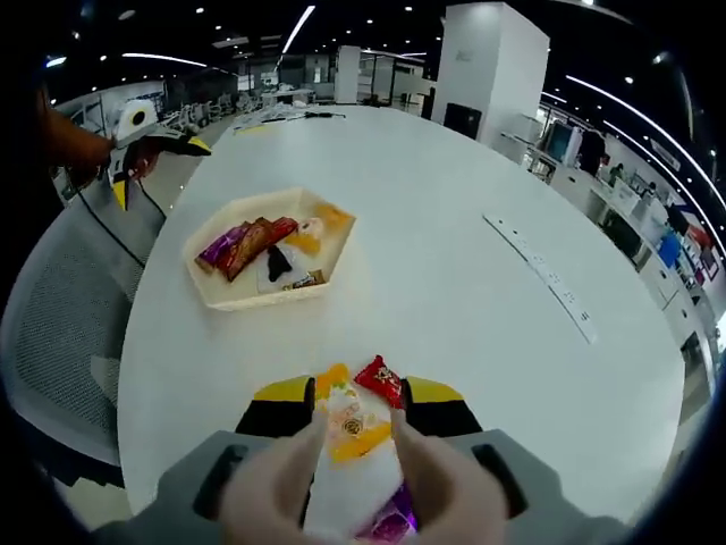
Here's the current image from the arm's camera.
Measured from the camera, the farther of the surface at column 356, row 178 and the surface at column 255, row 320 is the surface at column 356, row 178.
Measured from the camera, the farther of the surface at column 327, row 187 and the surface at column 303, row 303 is the surface at column 327, row 187.
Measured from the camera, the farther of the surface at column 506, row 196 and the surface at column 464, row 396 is the surface at column 506, row 196.
